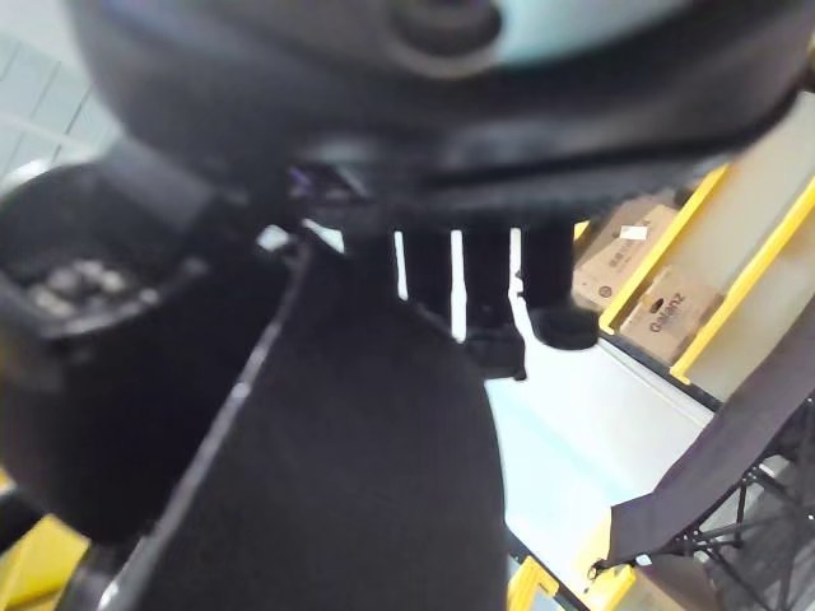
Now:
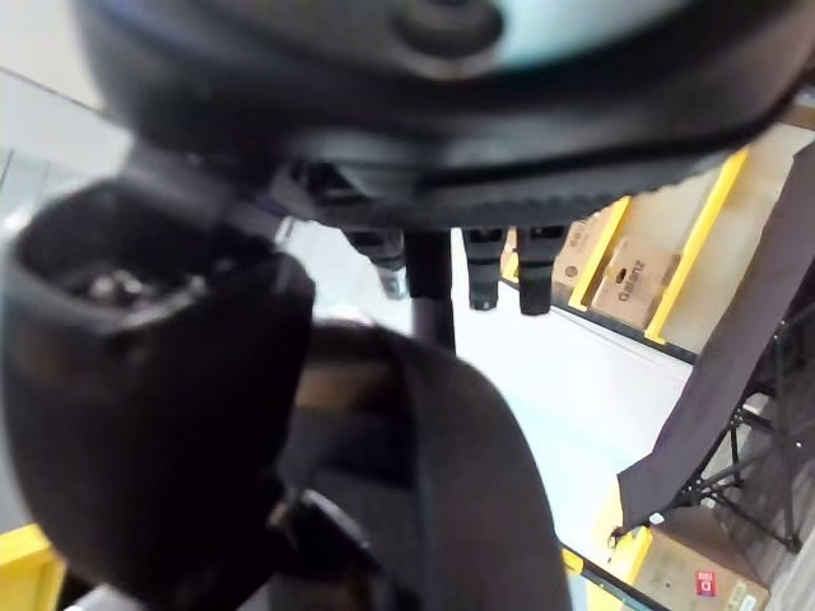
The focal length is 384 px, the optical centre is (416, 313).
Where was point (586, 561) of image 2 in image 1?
[561, 586]
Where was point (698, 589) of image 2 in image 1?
out of view
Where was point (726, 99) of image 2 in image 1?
on the gripper
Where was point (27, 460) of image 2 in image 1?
on the gripper
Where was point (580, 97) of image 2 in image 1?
on the gripper
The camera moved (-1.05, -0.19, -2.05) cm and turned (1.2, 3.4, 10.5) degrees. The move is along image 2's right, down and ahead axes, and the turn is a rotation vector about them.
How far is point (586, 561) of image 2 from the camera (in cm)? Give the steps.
In image 1: (561, 586)
Lens distortion: small
With the camera's turn undone = (561, 586) rotated by (-1.2, -3.4, -10.5) degrees = (585, 563)
Disparity in y = 563 - 561 = 2 px, too small to triangulate
Depth by eye ≈ 100.8 cm
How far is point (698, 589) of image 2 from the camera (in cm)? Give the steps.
In image 1: out of view, so can't triangulate
Depth by eye ≈ 130.9 cm
